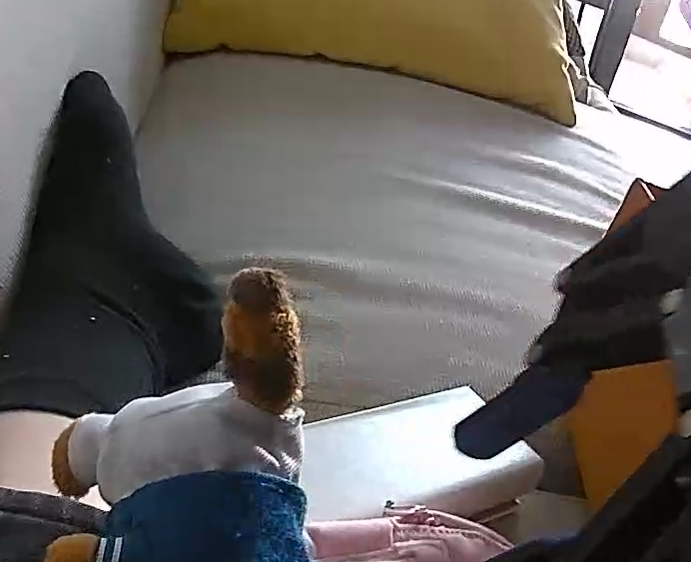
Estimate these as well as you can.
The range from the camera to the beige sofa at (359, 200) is 19.1in.
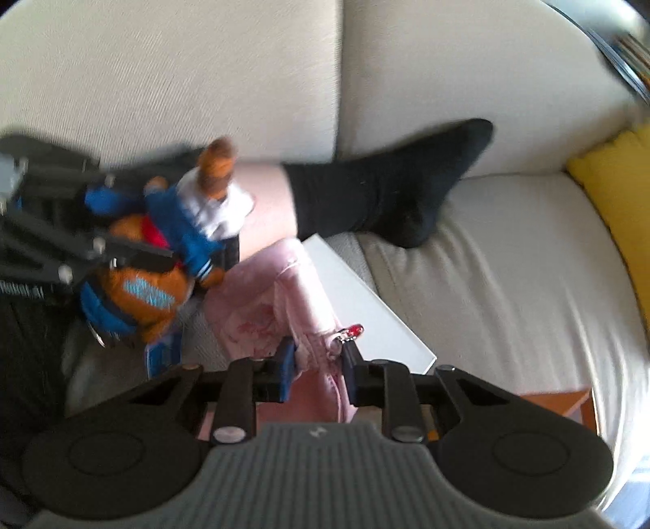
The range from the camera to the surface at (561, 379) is 9.1in.
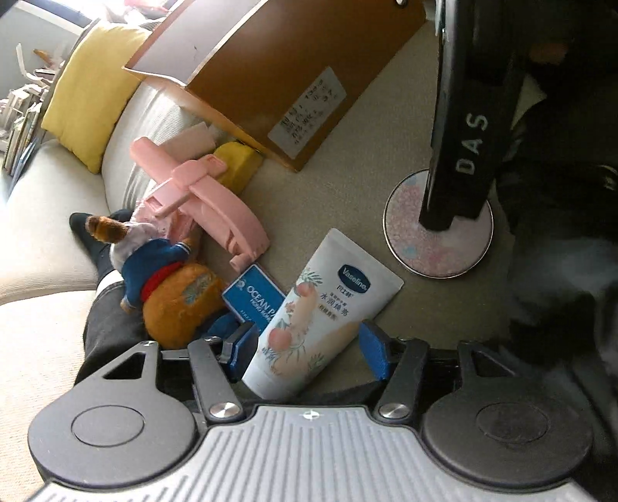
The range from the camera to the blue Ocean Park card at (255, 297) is 7.8in.
